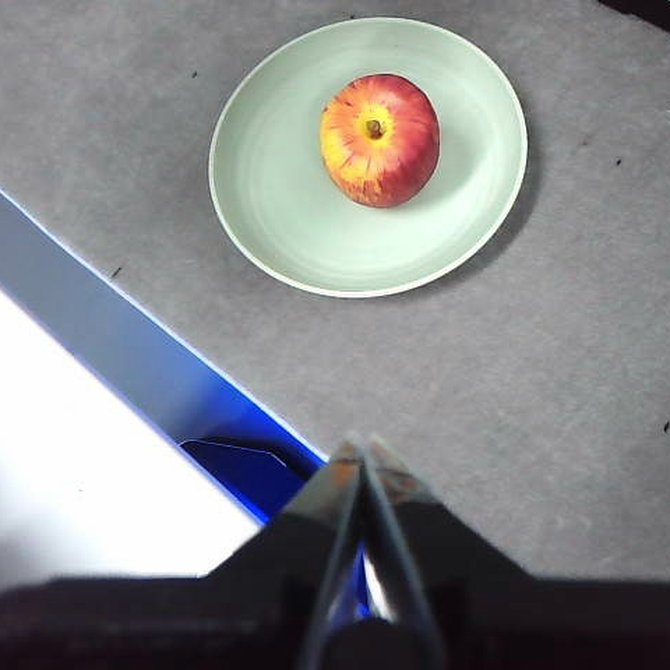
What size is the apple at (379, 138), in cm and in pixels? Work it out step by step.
Physical size ≈ 7.3 cm
Edges: (379, 74), (379, 207)
Size in pixels = 207 - 74 = 133 px
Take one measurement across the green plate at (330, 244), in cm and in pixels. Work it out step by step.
Physical size ≈ 19.8 cm
Edges: (210, 157), (525, 157)
Size in pixels = 525 - 210 = 315 px
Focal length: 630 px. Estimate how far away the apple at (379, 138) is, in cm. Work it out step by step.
Depth = focal length · physical size / size in pixels = 630 · 7.3 / 133 = 34.6 cm
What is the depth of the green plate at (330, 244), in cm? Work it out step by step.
Depth = focal length · physical size / size in pixels = 630 · 19.8 / 315 = 39.6 cm
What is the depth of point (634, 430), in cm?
34.4
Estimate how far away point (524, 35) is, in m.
0.433
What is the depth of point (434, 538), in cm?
8.9
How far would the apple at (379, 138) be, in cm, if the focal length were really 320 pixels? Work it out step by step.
Depth = focal length · physical size / size in pixels = 320 · 7.3 / 133 = 17.6 cm
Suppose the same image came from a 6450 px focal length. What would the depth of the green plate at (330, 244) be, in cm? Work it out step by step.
Depth = focal length · physical size / size in pixels = 6450 · 19.8 / 315 = 405.4 cm
